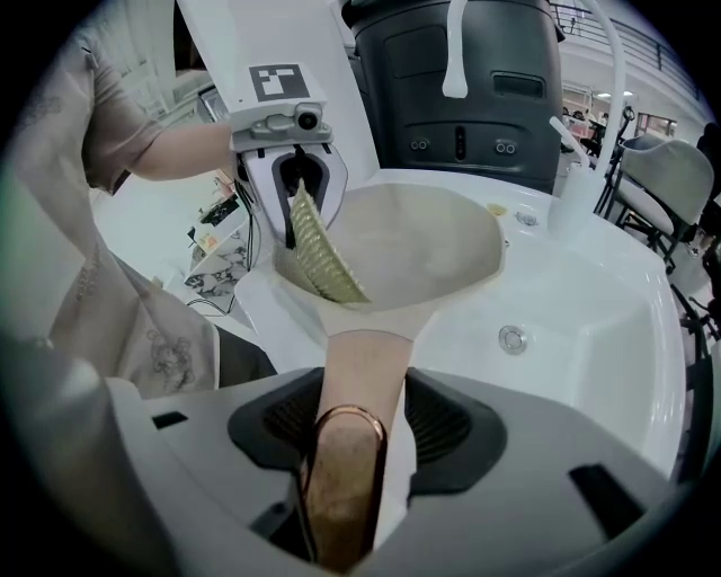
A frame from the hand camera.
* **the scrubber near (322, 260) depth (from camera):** 0.111 metres
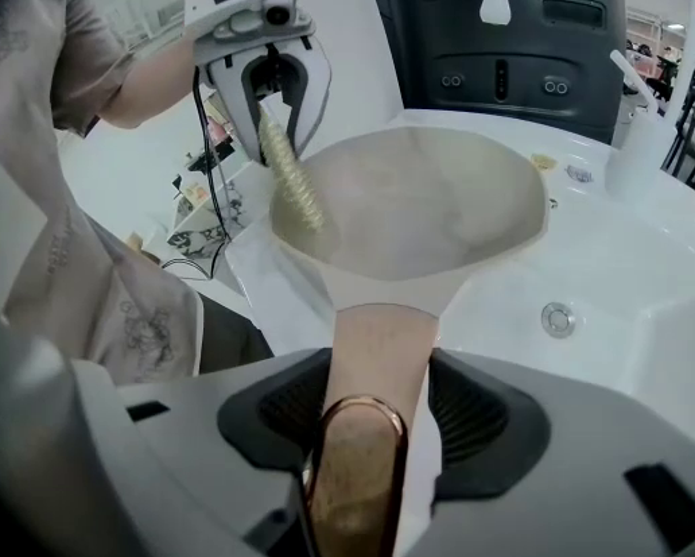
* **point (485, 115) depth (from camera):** 0.238 metres
